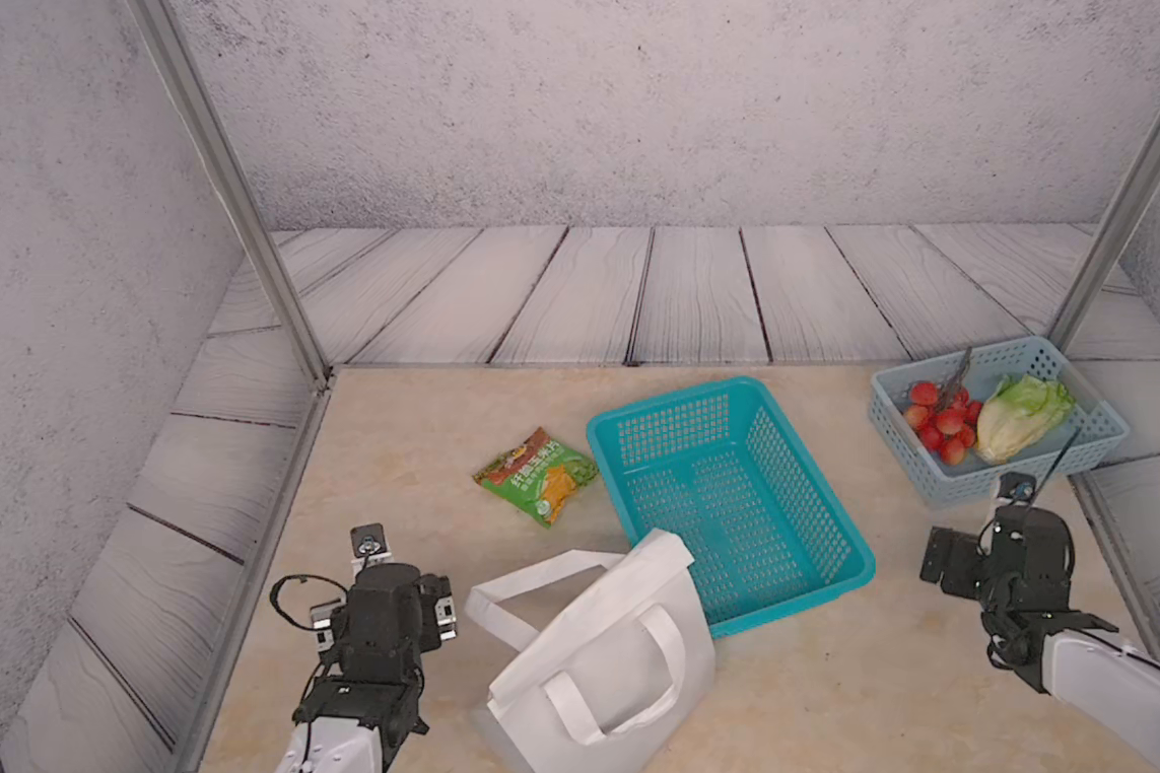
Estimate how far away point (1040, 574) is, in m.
0.698
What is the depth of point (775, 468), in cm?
104.6
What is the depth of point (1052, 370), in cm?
114.9
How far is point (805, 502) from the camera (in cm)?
98.9
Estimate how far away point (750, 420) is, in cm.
108.7
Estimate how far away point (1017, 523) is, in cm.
70.1
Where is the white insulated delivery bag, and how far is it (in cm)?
(630, 648), 71.3 cm
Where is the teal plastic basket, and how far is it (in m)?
(715, 471), 1.110 m
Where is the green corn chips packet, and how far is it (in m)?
(541, 477), 1.047 m
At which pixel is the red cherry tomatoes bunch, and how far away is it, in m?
(946, 422), 1.094 m
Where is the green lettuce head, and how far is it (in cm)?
(1023, 410), 108.7 cm
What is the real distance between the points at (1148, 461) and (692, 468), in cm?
61.5
